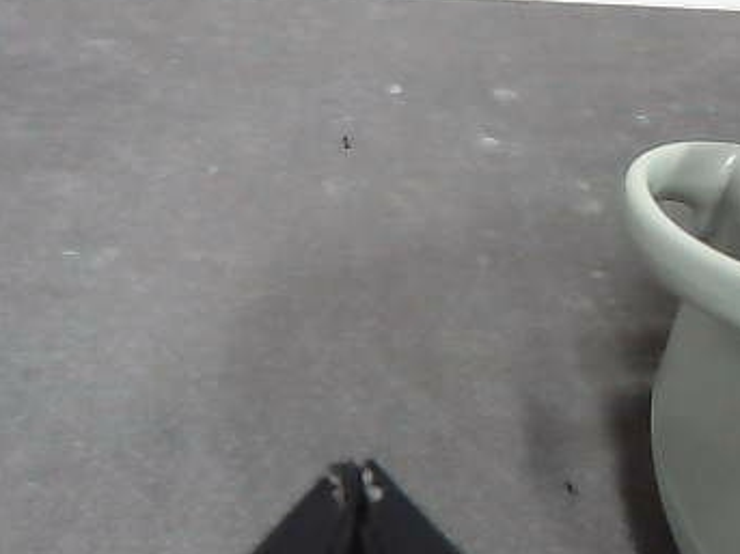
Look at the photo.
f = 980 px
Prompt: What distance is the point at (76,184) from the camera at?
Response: Approximately 45.0 centimetres

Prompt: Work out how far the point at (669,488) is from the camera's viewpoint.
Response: Approximately 26.0 centimetres

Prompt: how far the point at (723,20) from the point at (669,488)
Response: Approximately 55.2 centimetres

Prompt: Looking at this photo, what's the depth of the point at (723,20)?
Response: Approximately 72.3 centimetres

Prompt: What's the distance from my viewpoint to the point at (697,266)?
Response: Approximately 18.5 centimetres

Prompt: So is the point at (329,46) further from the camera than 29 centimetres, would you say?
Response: Yes

